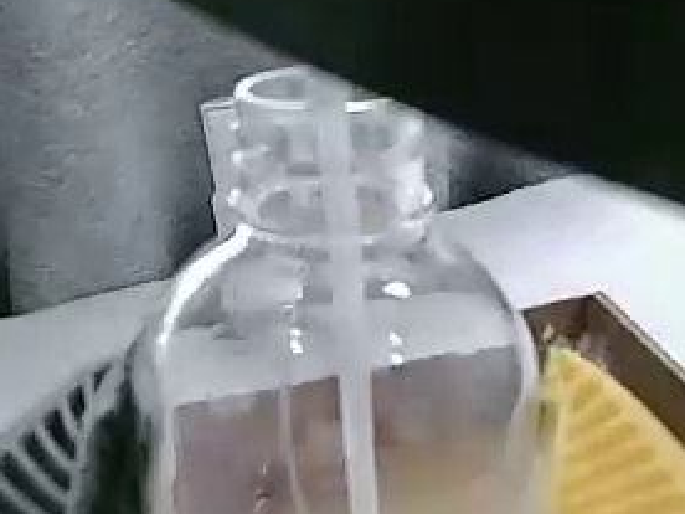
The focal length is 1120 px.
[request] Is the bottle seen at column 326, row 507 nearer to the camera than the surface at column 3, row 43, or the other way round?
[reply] bottle seen at column 326, row 507
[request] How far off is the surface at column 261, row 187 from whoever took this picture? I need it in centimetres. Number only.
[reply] 11
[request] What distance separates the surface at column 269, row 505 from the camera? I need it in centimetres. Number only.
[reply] 11
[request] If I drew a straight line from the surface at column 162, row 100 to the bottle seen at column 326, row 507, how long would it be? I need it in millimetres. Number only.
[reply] 426
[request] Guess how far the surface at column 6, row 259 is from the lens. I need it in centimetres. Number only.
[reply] 54
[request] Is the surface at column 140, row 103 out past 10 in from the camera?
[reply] Yes
